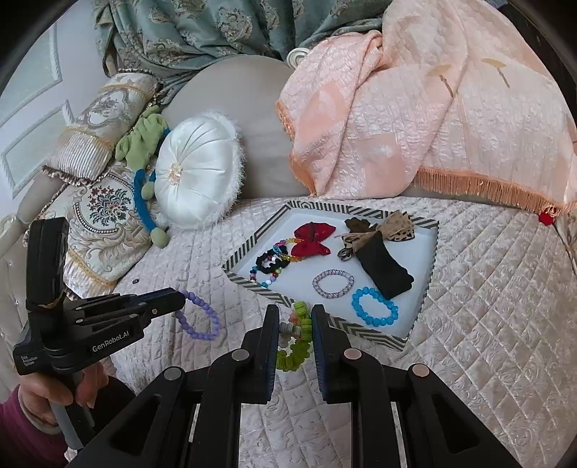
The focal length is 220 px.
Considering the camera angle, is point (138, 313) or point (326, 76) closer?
point (138, 313)

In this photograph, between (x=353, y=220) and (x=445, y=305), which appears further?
(x=353, y=220)

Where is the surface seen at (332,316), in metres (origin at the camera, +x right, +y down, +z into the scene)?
(0.050, 0.074, 0.257)

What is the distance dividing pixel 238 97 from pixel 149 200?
19.09 inches

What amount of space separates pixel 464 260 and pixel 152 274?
2.413 feet

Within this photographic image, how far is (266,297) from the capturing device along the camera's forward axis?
36.2cm

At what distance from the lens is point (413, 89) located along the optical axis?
12.41 inches

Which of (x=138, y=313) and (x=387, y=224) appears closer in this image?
(x=138, y=313)

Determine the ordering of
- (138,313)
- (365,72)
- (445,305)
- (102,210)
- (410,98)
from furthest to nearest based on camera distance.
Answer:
1. (102,210)
2. (365,72)
3. (410,98)
4. (445,305)
5. (138,313)

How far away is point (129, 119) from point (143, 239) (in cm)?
55.2

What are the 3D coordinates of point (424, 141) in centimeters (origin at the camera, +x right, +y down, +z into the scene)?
(26.4, -22.6, 33.8)

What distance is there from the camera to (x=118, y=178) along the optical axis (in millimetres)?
654

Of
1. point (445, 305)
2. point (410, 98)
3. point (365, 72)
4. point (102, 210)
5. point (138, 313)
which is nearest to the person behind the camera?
point (138, 313)

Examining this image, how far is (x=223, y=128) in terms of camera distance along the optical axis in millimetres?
553

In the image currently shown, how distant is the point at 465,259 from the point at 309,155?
1.321ft

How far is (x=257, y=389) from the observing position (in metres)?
0.07

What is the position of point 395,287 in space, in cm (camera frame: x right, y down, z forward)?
(13.8, 4.2, 27.0)

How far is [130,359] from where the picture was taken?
0.35 metres

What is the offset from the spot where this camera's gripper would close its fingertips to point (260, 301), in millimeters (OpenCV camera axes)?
(-50, 40, 231)

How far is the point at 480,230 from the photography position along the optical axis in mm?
308

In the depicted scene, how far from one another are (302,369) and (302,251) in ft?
0.66

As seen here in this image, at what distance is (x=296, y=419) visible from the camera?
20.0 centimetres

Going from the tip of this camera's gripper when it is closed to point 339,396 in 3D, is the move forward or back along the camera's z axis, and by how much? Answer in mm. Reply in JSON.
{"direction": "back", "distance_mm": 64}

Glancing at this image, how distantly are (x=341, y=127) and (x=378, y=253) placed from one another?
0.30 m

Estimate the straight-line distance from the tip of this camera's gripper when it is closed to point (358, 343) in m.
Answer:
0.17

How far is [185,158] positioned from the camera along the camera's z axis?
56.8cm

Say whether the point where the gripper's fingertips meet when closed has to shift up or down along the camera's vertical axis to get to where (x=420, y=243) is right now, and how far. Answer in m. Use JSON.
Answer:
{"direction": "up", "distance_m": 0.057}
